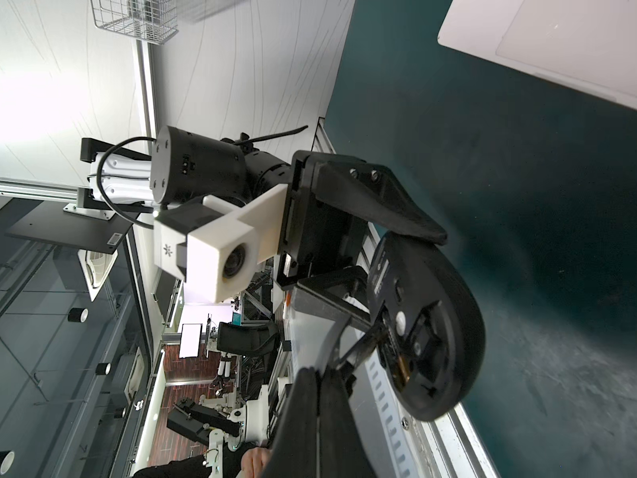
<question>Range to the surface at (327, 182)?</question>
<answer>0.163 metres</answer>
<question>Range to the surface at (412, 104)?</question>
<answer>0.305 metres</answer>
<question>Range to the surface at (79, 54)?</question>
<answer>0.512 metres</answer>
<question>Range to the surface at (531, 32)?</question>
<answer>0.185 metres</answer>
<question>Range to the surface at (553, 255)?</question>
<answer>0.163 metres</answer>
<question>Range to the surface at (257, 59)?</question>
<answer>0.542 metres</answer>
